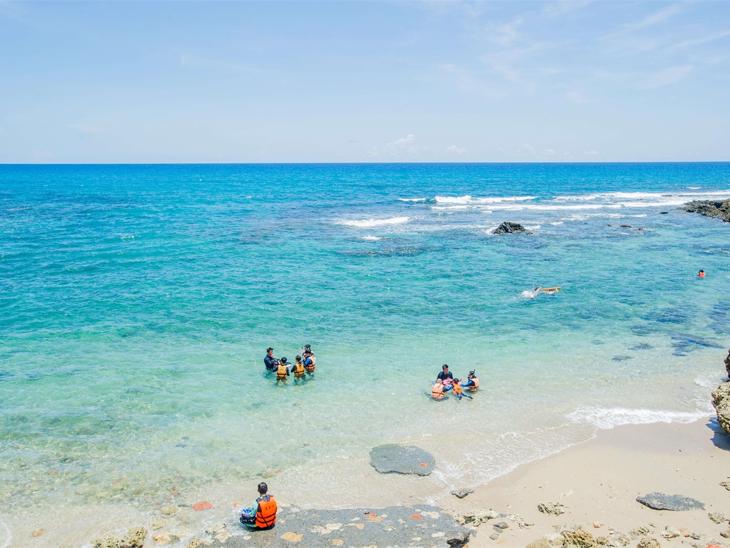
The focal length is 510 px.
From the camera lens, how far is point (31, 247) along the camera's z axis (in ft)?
125

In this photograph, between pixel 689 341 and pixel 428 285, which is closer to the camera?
pixel 689 341

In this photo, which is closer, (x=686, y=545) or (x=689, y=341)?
(x=686, y=545)

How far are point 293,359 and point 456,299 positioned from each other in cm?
1079

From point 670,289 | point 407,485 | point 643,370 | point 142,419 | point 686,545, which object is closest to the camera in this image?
point 686,545

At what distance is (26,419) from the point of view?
50.5 feet

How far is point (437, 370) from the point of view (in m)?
18.8

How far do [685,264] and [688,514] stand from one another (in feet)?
94.9

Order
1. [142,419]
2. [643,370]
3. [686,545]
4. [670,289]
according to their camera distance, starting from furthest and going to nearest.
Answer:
[670,289]
[643,370]
[142,419]
[686,545]

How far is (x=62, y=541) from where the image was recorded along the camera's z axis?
10.7 metres

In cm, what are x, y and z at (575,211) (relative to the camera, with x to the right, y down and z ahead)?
(2631, -783, 6472)

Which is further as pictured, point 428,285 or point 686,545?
point 428,285

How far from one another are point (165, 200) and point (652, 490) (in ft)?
240

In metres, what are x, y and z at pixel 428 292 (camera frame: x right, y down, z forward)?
(3.52, 1.01, 28.43)

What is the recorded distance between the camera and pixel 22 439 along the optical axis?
47.2 feet

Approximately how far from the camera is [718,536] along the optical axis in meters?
10.3

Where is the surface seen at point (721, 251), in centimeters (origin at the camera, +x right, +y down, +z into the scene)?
(2737, -175, 3986)

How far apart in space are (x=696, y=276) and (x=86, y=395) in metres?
33.6

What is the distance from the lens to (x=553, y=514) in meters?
11.3

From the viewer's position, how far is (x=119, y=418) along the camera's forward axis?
15.6m

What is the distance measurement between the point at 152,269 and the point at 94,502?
22.8 meters

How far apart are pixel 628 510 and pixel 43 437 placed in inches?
602

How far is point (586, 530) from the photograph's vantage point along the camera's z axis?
10.8 meters
